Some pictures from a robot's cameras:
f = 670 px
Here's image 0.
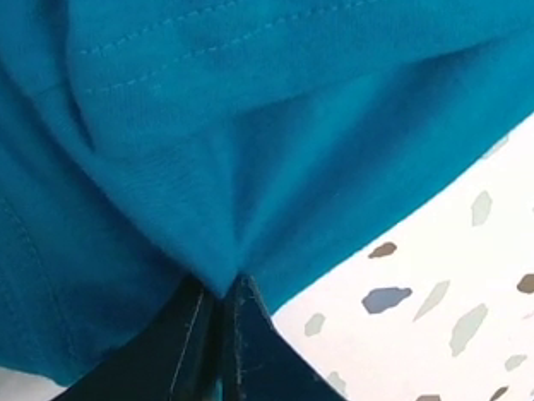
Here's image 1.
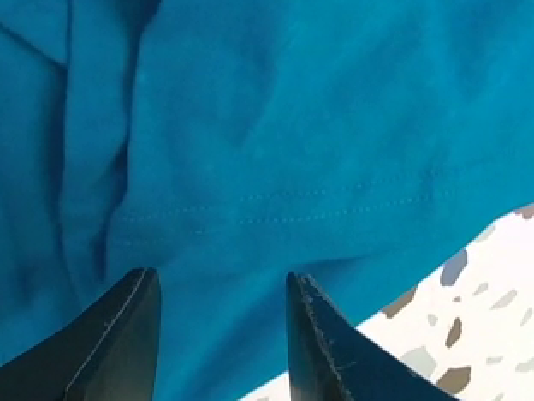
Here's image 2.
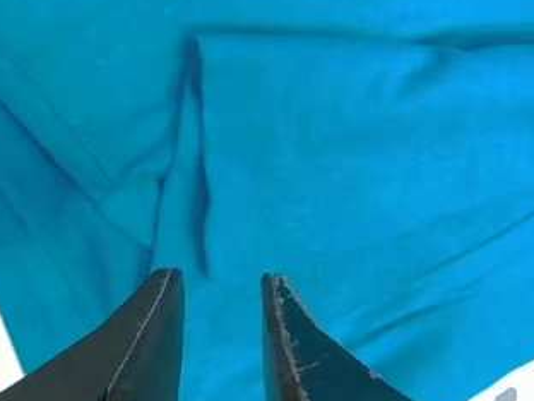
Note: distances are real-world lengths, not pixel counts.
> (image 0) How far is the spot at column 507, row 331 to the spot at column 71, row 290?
About 14.8 cm apart.
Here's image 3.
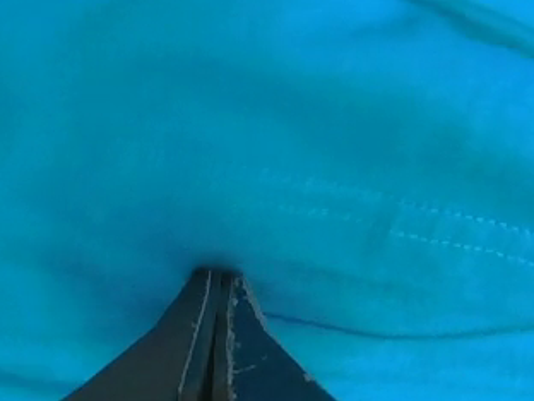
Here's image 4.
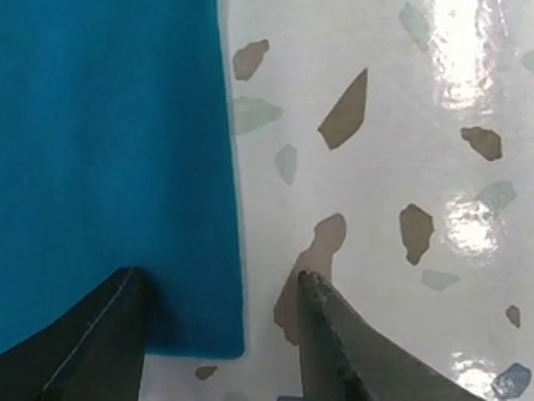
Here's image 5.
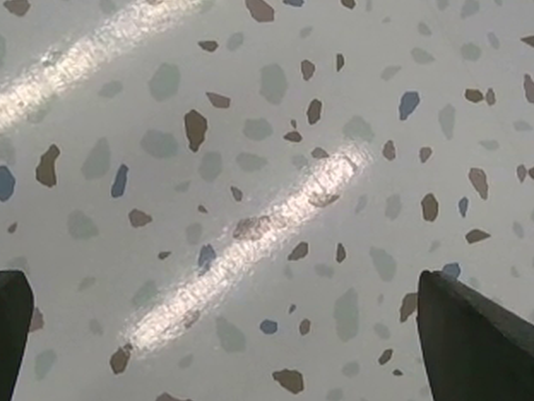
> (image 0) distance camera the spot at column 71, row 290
I'd say 13.3 cm.
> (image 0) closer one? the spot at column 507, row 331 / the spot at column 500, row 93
The spot at column 500, row 93 is closer to the camera.
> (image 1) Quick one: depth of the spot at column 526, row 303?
Somewhere near 28.9 cm.
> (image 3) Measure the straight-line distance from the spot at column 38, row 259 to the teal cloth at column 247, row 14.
Roughly 6.8 cm in a straight line.
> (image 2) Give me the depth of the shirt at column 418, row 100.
21.5 cm, roughly.
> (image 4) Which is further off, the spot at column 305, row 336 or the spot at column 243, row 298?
The farther one is the spot at column 243, row 298.
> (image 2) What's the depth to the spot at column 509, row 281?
25.3 cm, roughly.
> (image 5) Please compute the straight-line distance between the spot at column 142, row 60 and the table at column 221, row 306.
About 12.8 cm.
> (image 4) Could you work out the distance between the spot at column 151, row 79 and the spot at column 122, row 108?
0.9 cm or so.
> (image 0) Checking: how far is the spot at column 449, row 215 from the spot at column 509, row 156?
~2.2 cm
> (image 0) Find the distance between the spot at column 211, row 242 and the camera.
It's about 13.6 cm away.
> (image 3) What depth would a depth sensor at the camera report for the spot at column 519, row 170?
That's 13.2 cm.
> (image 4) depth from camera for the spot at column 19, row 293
About 15.3 cm.
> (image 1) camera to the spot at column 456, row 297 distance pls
I'd say 26.1 cm.
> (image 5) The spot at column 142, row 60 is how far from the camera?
About 32.4 cm.
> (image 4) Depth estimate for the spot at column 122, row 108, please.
About 14.6 cm.
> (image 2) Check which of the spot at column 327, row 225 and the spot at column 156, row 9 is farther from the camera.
The spot at column 327, row 225 is further.
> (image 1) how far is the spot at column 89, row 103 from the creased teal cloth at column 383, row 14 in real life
Around 7.6 cm.
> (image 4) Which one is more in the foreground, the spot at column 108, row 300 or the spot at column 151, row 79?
The spot at column 108, row 300 is closer to the camera.
